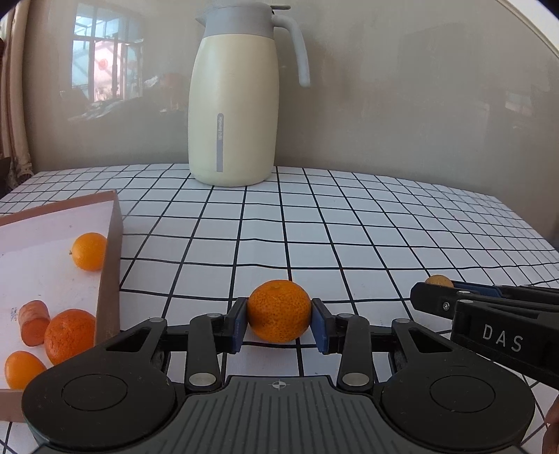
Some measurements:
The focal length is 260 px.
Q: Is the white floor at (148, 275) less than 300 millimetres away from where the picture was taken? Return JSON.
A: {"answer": true}
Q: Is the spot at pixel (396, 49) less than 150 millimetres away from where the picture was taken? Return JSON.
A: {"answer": false}
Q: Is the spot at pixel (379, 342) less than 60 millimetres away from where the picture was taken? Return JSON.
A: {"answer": false}
